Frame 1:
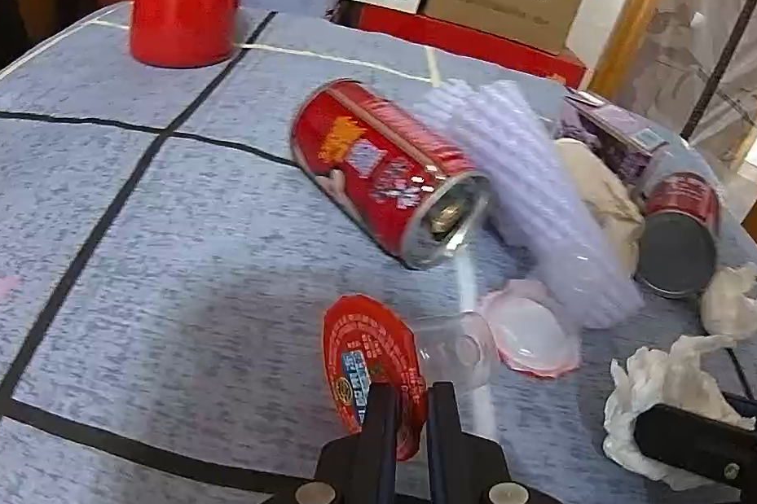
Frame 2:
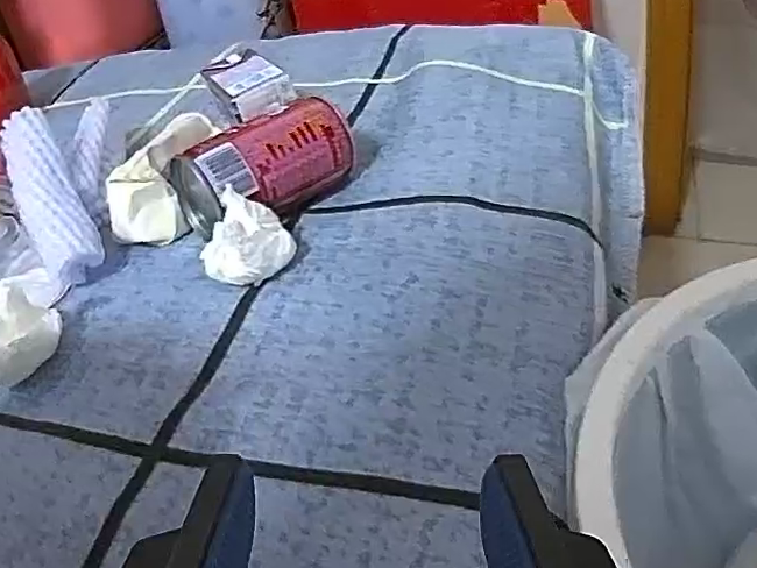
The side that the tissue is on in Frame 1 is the right.
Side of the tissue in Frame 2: left.
